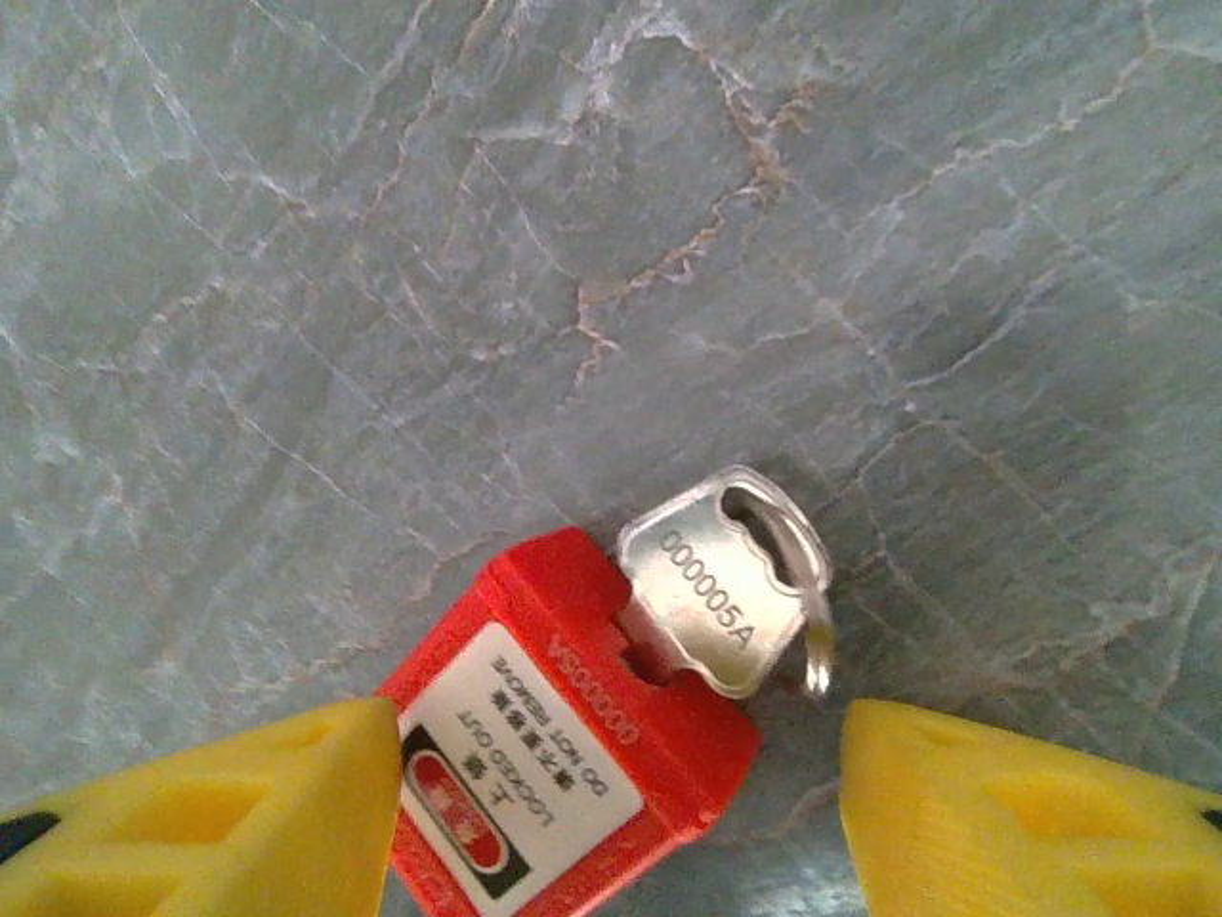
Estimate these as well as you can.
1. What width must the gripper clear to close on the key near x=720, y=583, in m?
0.024 meters
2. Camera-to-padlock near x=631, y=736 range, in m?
0.082 meters
